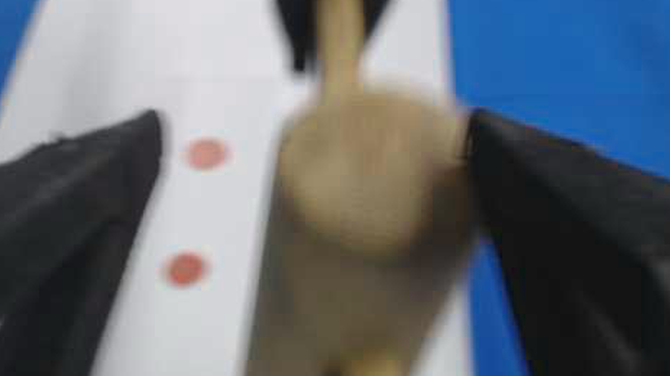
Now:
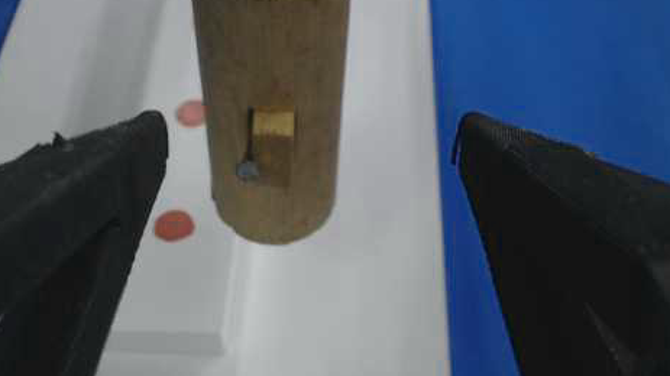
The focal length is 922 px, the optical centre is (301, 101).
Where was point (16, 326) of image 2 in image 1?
on the gripper
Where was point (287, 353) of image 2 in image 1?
out of view
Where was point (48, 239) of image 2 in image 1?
on the gripper
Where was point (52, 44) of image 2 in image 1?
hidden
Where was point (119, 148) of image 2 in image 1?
on the gripper
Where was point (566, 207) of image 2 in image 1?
on the gripper
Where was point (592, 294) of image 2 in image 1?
on the gripper
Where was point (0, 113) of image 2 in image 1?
out of view
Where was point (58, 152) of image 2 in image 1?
on the gripper
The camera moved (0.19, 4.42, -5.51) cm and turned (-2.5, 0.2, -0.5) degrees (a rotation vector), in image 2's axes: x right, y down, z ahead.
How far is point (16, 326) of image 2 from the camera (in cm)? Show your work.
Match in image 1: it moves with the camera, so can't triangulate
Depth ≈ 13.1 cm
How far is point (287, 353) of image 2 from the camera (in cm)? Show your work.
Match in image 1: out of view, so can't triangulate
Depth ≈ 35.6 cm
